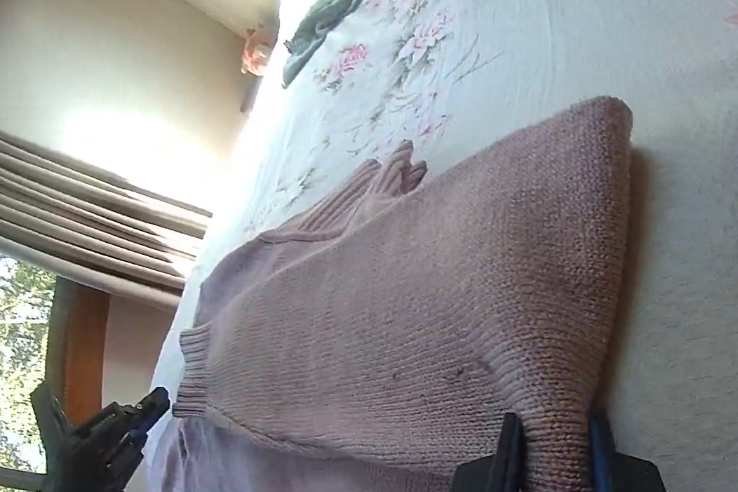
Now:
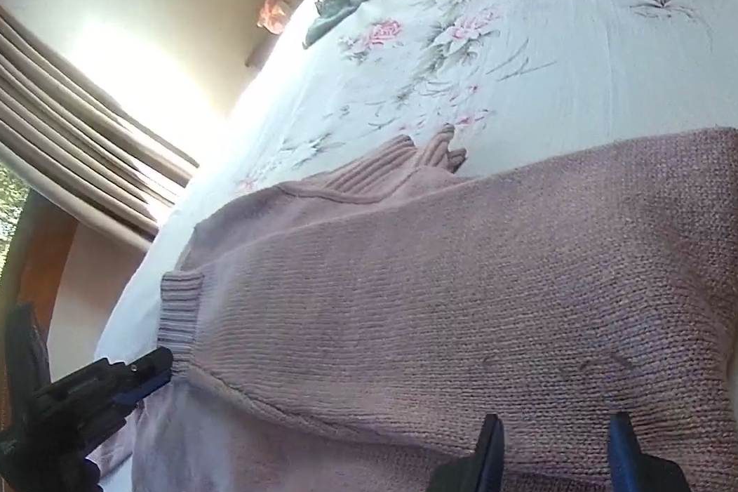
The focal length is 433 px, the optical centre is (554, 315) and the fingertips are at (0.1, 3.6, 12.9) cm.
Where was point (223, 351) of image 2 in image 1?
[229, 393]
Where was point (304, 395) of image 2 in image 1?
[285, 423]
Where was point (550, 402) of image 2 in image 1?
[440, 409]
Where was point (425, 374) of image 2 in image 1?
[359, 394]
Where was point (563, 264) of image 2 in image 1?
[440, 278]
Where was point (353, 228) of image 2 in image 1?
[309, 268]
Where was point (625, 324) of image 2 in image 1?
[480, 330]
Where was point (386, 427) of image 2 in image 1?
[333, 443]
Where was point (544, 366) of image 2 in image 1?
[434, 376]
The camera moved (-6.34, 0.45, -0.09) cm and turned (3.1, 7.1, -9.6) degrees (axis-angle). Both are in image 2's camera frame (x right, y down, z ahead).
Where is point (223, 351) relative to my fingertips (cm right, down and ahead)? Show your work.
Match in image 1: (229, 393)
Lens distortion: too large to triangulate
Estimated depth ~ 20.7 cm
Right of the camera ~ -20.2 cm
Down from the camera ~ 2.2 cm
From the fingertips = (right, down, depth) - fingertips = (-20.2, 2.2, 20.7) - (0.1, 3.6, 12.9) = (-20.3, -1.4, 7.8) cm
Between the fingers? no
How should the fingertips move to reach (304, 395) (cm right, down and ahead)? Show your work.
Match in image 1: (285, 423)
Lens distortion: too large to triangulate
Estimated depth ~ 18.3 cm
Right of the camera ~ -12.2 cm
Down from the camera ~ 3.9 cm
From the fingertips = (right, down, depth) - fingertips = (-12.2, 3.9, 18.3) - (0.1, 3.6, 12.9) = (-12.3, 0.3, 5.4) cm
Between the fingers? no
